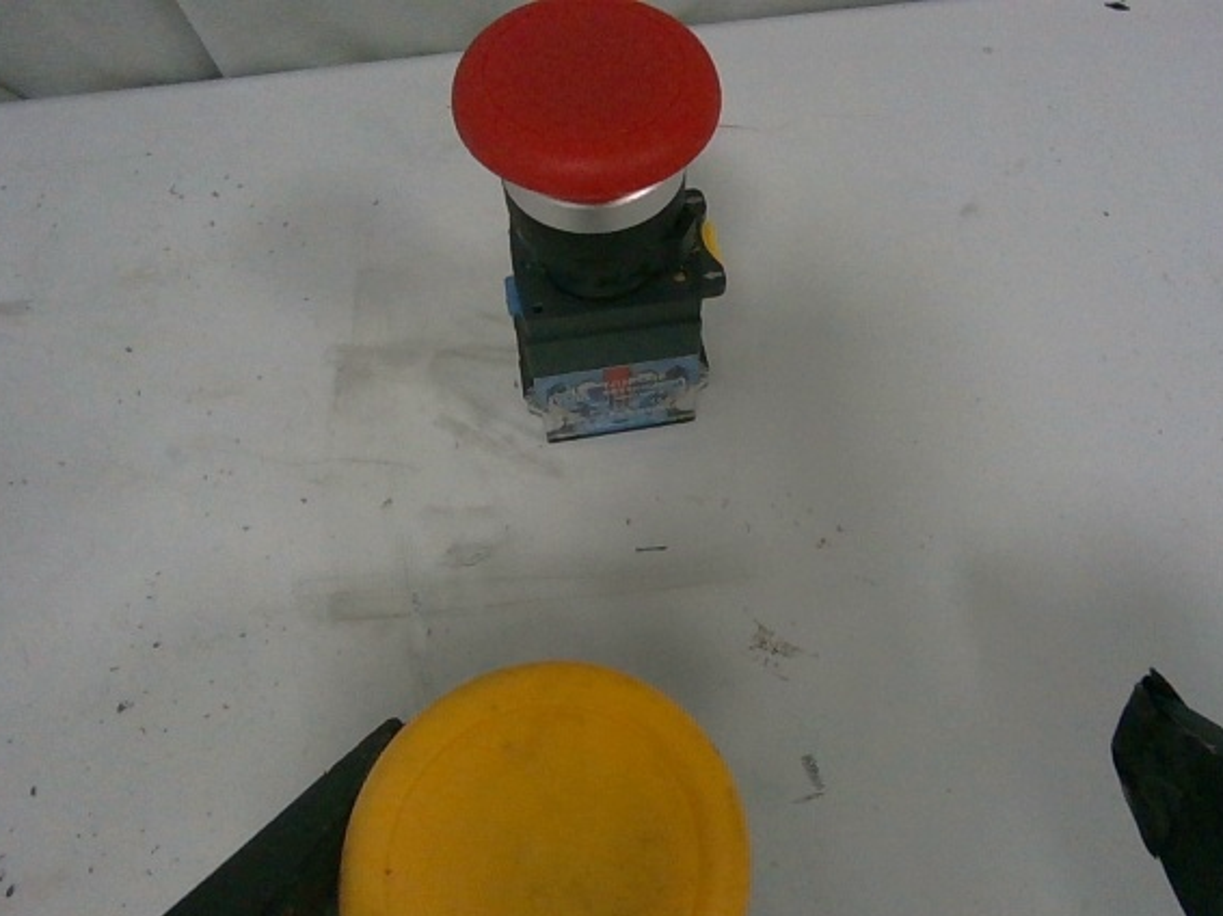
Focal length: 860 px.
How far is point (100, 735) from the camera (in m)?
0.159
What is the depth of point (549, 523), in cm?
17.7
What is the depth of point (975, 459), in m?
0.184
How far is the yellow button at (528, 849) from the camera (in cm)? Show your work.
True size ~ 3.6 cm
Opposite edges: (344, 849), (748, 849)
Size in the image = 748 - 344 = 404 px
Depth = focal length * true size / size in the image = 860 * 3.6 / 404 = 7.7 cm
